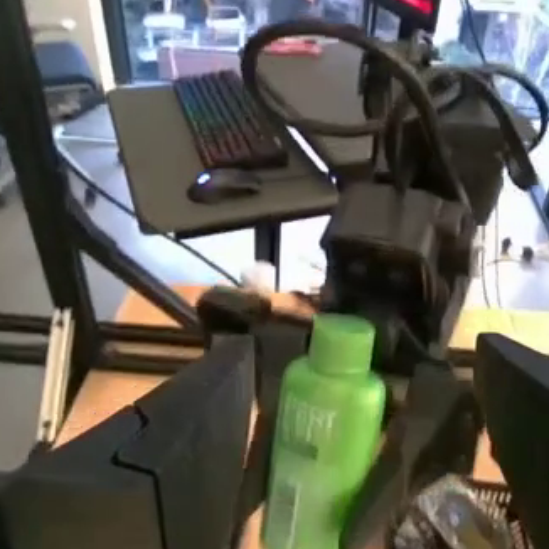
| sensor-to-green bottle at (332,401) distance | 188 millimeters |
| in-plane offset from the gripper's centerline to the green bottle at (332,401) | Left: 7 millimeters; down: 56 millimeters |
